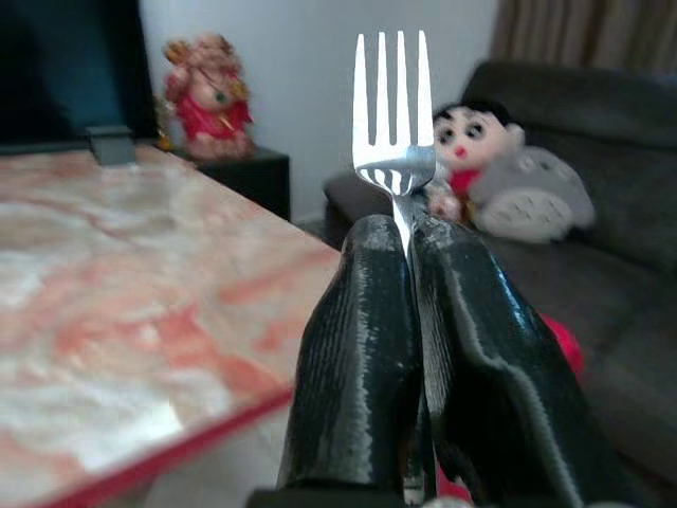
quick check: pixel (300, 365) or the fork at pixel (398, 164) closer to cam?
pixel (300, 365)

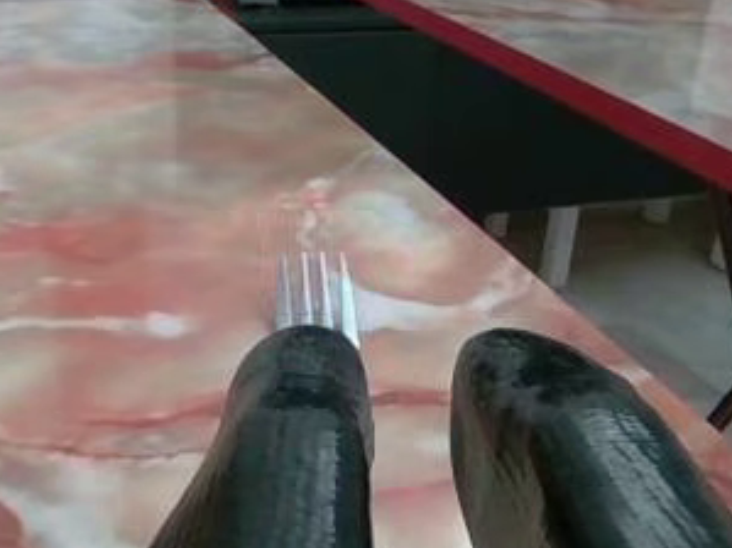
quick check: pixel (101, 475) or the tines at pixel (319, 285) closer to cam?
pixel (101, 475)

